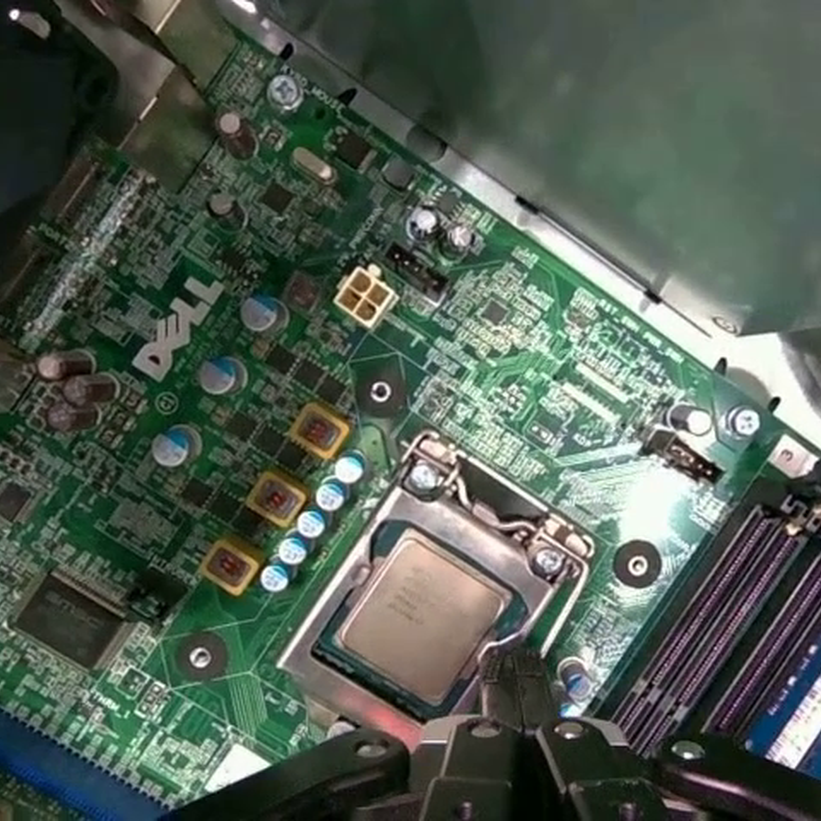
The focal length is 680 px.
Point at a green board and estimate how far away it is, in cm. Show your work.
Pixel: (531, 368)
Opposite edges: (99, 765), (493, 216)
Size in the image = √((493 − 99)² + (765 − 216)²) = 676 px
Real size ≈ 15.9 cm
Depth = focal length × real size ÷ size in the image = 680 × 15.9 ÷ 676 = 16.0 cm
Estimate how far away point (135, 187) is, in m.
0.15
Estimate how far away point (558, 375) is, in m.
0.16
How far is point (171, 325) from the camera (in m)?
0.15
